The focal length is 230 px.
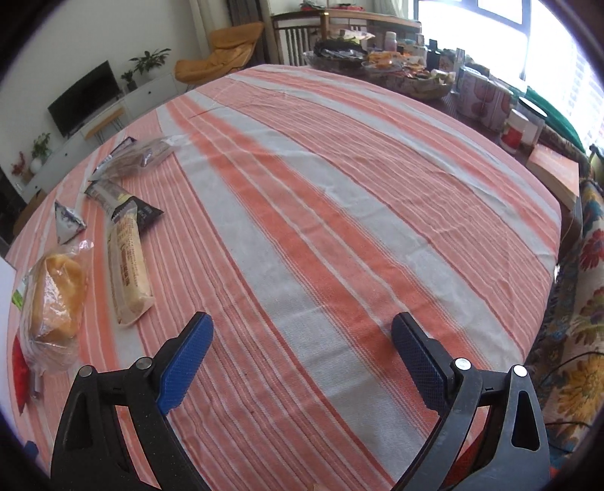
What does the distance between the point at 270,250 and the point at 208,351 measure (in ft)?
0.234

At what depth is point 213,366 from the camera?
108 millimetres

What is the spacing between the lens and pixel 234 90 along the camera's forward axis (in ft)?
1.144

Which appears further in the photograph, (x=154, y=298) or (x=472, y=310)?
(x=154, y=298)

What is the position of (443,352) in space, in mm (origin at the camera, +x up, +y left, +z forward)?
(-40, -56, 71)

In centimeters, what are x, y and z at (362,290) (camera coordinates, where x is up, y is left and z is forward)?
(-2.2, -3.5, 12.4)

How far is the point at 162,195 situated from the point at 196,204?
5.1 cm

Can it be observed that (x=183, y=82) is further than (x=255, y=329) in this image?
Yes

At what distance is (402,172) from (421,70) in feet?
1.501

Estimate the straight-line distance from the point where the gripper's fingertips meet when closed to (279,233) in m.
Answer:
0.054

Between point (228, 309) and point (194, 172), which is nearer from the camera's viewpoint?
point (228, 309)

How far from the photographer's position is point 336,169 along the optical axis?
0.181 m

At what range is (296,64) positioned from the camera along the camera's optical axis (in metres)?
1.609

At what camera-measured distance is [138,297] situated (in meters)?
0.118

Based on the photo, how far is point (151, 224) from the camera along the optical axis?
17.2 cm

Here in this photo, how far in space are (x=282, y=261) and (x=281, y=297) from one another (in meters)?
0.023

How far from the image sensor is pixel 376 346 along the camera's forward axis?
0.347ft

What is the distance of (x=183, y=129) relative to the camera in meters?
0.276

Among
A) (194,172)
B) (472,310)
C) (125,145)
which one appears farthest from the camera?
(125,145)

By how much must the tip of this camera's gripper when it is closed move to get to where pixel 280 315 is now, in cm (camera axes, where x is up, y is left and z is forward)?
(0.1, 1.1, -0.8)

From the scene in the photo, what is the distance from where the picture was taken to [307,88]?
0.305 metres

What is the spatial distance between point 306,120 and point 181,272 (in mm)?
207

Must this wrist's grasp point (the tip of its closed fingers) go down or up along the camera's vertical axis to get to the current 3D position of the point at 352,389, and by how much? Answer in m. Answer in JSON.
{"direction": "down", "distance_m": 0.031}

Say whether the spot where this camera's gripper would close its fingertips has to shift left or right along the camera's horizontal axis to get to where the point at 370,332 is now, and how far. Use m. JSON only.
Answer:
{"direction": "right", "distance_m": 0.035}

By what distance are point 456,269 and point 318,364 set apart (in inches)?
3.97

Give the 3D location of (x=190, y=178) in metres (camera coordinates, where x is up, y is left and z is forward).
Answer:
(0.068, 0.105, 0.200)

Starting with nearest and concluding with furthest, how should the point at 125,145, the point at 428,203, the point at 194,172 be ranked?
the point at 428,203
the point at 194,172
the point at 125,145
